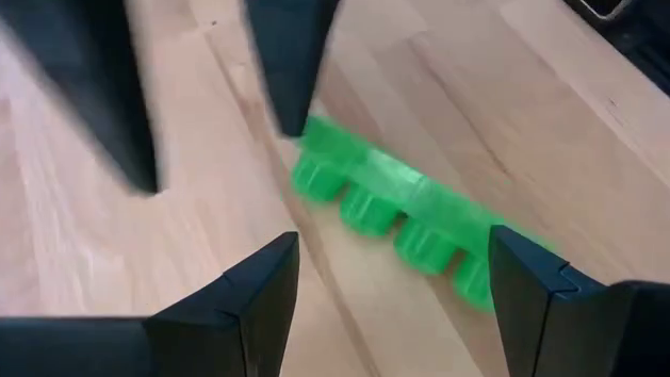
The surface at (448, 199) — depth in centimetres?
Somewhere near 14.8 centimeters.
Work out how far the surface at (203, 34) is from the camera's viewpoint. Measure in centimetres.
23.1 centimeters or so.
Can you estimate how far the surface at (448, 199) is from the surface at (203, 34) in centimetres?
I get 19.3 centimeters.
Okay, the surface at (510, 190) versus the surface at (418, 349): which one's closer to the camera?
The surface at (418, 349).
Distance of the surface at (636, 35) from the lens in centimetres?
Looks like 20.4 centimeters.
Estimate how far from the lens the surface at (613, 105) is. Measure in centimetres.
Maybe 19.0 centimeters.
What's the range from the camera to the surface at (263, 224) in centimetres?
It's 17.8 centimeters away.
